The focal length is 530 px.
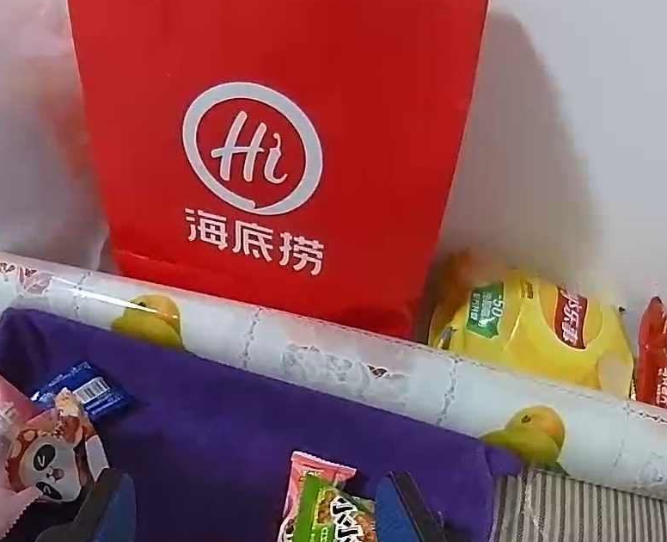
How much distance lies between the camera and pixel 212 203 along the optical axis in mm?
323

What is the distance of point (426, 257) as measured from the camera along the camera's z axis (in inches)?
12.26

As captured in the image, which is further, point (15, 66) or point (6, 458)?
point (15, 66)

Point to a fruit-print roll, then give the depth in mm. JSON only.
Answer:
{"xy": [331, 354], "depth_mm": 307}

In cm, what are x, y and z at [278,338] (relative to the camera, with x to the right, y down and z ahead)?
(-3.2, 4.0, 30.9)

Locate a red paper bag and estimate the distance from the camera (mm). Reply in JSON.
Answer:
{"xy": [270, 123], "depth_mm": 275}

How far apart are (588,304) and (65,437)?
375 millimetres

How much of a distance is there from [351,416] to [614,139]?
0.918 feet

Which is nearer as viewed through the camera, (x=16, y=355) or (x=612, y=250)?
(x=16, y=355)

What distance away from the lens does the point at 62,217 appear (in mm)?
360

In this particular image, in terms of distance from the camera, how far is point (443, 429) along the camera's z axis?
0.30m

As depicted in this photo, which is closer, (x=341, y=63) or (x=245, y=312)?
(x=341, y=63)

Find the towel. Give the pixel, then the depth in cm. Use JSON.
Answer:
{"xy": [245, 414], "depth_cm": 31.6}

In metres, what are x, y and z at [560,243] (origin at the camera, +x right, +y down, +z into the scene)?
(0.189, -0.028, 0.411)

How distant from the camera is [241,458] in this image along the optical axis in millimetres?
302

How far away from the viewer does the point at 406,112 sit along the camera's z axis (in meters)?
0.26

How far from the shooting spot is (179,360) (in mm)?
319

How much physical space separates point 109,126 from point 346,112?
0.15 metres

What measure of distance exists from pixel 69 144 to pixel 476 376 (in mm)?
317

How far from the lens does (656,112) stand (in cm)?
32.8
